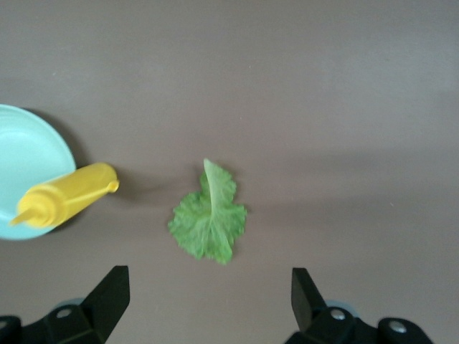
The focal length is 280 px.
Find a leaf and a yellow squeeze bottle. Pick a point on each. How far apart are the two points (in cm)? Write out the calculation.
Leaf: pixel (208, 222), depth ≈ 42.9 cm
Yellow squeeze bottle: pixel (51, 202), depth ≈ 28.1 cm
Offset across the image ≈ 15.5 cm
Depth offset = 42.9 - 28.1 = 14.8 cm
Total distance = √(offset across the image² + depth offset²) = √(15.5² + 14.8²) = 21.4 cm
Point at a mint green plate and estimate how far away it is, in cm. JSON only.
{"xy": [36, 155], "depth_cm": 40.8}
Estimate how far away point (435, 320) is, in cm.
49.3
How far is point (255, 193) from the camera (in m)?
0.436
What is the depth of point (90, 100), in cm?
40.1
